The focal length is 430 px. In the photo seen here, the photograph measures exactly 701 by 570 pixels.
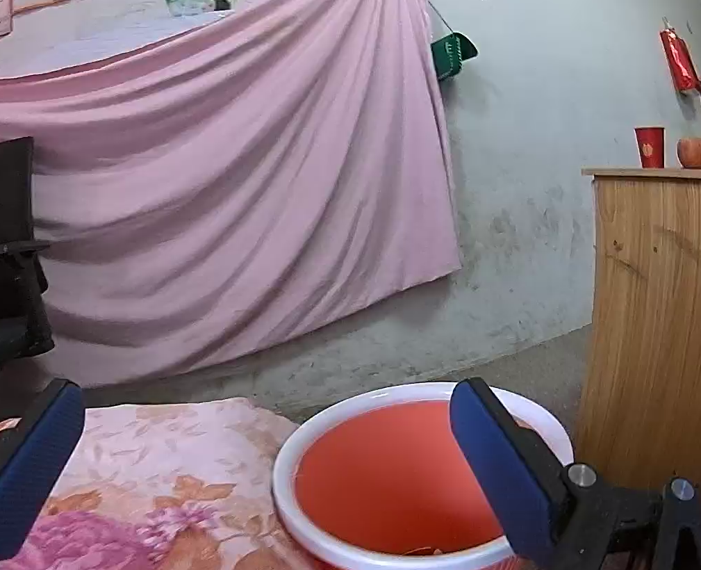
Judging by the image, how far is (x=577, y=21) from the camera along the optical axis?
147.2 centimetres

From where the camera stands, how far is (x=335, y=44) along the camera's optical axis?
44.66 inches

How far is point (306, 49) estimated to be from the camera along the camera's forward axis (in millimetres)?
1116

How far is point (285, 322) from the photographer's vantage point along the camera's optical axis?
121.9 cm

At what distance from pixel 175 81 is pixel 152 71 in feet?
0.25

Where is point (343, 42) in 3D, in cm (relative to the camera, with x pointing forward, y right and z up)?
(114.3, 0.8, 72.6)

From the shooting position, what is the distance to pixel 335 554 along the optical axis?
25.7cm

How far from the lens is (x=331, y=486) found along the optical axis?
16.78 inches

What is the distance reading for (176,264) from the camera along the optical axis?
1099mm

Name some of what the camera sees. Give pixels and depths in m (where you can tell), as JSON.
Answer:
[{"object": "wooden cabinet", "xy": [679, 307]}, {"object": "floral cloth", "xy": [159, 523], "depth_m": 0.258}]

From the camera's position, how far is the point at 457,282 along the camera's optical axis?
1.45m

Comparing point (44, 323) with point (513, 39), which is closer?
point (44, 323)

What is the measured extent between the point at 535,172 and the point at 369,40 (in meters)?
0.78

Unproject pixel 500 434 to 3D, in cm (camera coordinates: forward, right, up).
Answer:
(8.9, 3.5, -3.3)

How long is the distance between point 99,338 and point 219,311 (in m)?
0.36

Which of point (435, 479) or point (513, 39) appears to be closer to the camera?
point (435, 479)

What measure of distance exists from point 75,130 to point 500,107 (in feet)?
4.57

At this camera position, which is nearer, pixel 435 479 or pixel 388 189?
pixel 435 479
